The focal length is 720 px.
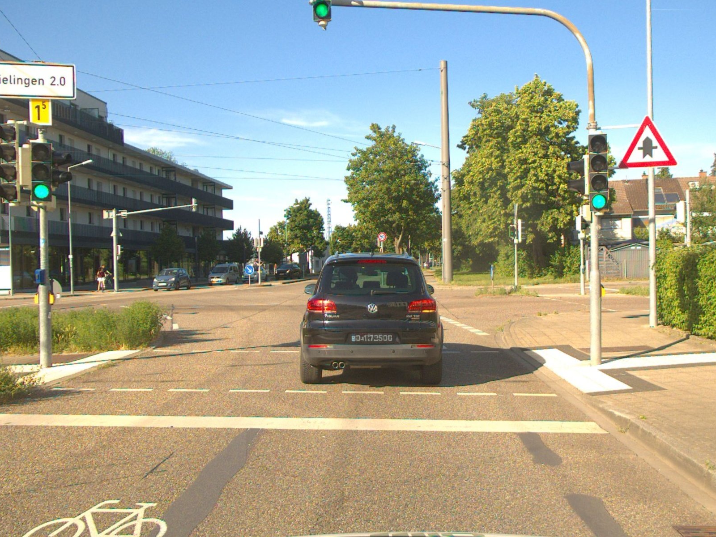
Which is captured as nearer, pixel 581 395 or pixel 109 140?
pixel 581 395

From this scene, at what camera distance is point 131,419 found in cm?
717

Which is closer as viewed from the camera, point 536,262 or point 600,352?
point 600,352

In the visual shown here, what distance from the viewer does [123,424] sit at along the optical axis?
22.7 ft

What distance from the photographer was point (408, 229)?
200ft

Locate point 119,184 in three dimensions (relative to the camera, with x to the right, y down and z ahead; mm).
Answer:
(-23199, -7778, 71450)

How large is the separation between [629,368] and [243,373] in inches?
214

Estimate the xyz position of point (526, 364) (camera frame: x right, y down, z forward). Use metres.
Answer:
(2.62, 1.42, 11.15)

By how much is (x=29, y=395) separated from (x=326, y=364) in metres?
3.43

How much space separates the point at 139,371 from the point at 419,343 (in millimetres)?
4393

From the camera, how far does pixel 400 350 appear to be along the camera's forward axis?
8.45 m

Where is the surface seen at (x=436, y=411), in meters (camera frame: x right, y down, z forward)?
(0.84, 1.43, 7.62)

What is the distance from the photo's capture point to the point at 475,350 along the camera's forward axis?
41.7 ft

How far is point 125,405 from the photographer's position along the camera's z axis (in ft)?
25.9

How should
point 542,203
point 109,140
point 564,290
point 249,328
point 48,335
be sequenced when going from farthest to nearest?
point 109,140 → point 542,203 → point 564,290 → point 249,328 → point 48,335

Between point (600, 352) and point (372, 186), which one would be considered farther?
point (372, 186)

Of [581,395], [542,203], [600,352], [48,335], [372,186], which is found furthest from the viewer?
[372,186]

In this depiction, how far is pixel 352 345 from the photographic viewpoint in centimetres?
851

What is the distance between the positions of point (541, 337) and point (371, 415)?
7.24 meters

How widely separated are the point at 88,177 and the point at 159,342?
55629 millimetres

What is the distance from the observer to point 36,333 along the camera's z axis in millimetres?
13643

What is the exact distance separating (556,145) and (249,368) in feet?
113

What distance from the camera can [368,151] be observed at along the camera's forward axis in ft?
198
